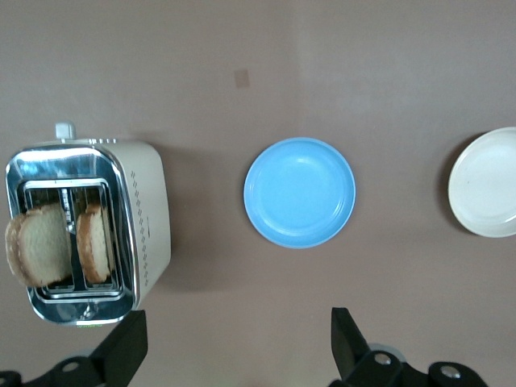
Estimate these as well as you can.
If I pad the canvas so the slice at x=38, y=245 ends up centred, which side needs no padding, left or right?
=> right
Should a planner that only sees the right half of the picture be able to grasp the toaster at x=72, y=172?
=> no
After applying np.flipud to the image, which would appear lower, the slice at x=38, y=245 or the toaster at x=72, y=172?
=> the toaster
